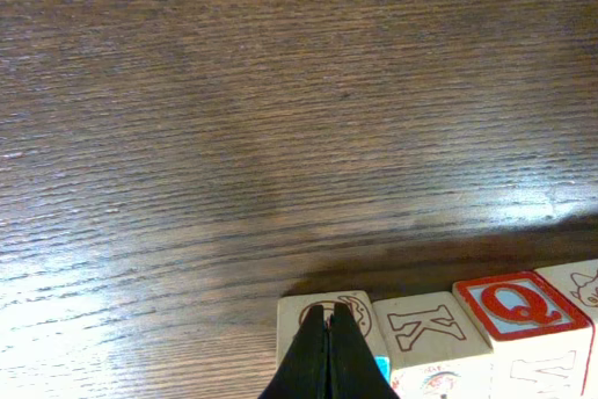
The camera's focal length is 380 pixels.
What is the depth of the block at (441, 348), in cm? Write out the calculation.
True size: about 2.7 cm
Edge pixels: (391, 355), (485, 342)
Apparent size = sqrt((485 - 391)^2 + (355 - 342)^2) = 95 px
Distance = focal length * true size / apparent size = 380 * 2.7 / 95 = 10.8 cm
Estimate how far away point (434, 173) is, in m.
0.12
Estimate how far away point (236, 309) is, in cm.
12.6
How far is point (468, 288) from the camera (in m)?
0.13
